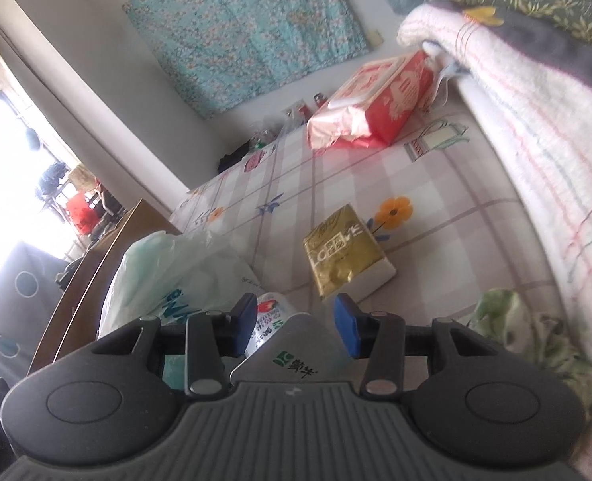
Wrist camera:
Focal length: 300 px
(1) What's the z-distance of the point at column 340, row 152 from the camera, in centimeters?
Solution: 36.6
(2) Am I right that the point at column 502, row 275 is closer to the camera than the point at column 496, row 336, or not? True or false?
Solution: False.
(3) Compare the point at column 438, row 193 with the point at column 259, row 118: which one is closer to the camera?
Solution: point at column 438, row 193
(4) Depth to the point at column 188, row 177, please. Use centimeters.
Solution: 171.2
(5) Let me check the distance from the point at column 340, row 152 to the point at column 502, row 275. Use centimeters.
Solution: 26.5
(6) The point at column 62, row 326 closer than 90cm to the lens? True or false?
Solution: True.
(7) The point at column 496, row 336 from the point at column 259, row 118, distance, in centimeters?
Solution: 201.0
